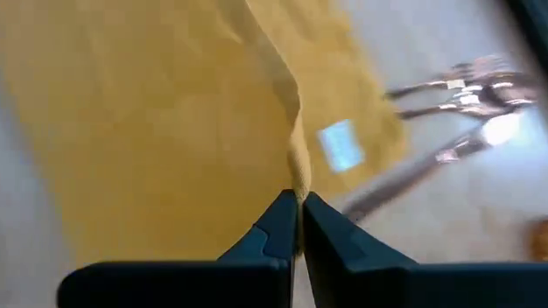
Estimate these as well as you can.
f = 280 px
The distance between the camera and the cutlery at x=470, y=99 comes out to 0.283 metres.
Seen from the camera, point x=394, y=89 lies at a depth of 0.267 metres.
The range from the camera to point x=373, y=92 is 0.262 metres.
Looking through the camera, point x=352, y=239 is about 0.067 metres away.
